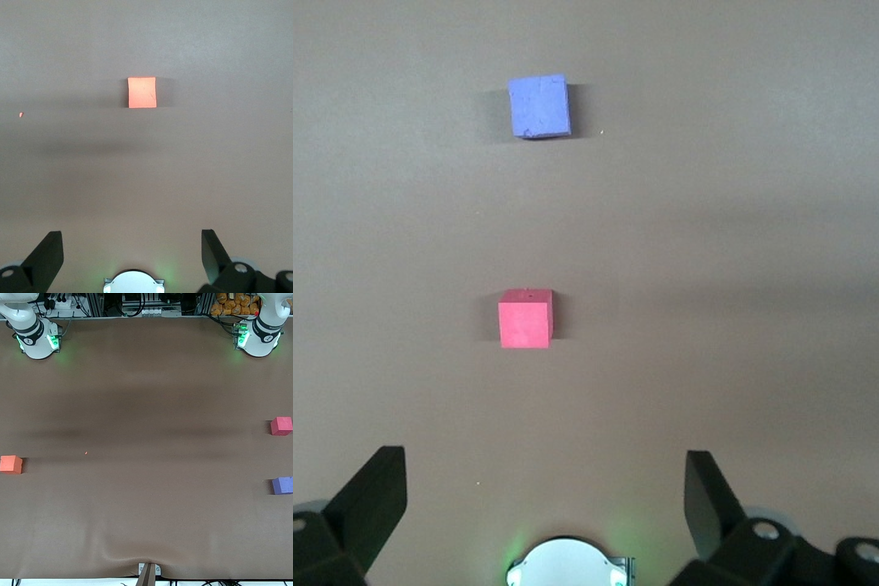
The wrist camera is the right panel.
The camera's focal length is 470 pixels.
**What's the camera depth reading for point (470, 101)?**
0.567m

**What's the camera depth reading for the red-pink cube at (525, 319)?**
0.578m

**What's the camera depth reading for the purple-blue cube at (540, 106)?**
0.513m

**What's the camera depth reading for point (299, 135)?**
0.579m

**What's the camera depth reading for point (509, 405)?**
0.673m

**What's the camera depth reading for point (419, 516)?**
0.727m

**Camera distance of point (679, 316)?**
0.634m

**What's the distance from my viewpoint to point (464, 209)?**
0.601m

